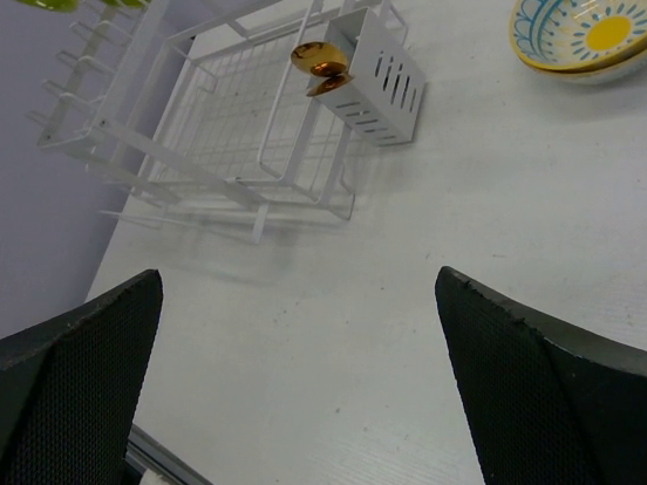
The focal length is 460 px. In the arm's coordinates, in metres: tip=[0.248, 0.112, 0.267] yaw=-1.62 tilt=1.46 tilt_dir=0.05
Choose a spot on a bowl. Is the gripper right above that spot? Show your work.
Bowl: at (594, 7)
Where the gripper would land: (542, 383)
Offset right in the image ≈ 0.119 m
Offset up in the image ≈ 0.279 m
Image right, in the arm's axes = (cos(yaw), sin(yaw)) = (cos(-1.62), sin(-1.62)) = (-0.049, -0.999)
Image up, in the arm's axes = (-sin(yaw), cos(yaw)) = (0.999, -0.049)
Move = offset right × image right + offset up × image up = 0.119 × (-0.049, -0.999) + 0.279 × (0.999, -0.049) = (0.273, -0.133) m
New position = tip + move = (0.248, 0.112) + (0.273, -0.133) = (0.521, -0.021) m
Length of the move = √(0.273² + (-0.133)²) = 0.304 m
Lined up (within 0.02 m)? 0.304 ≥ 0.02, so no
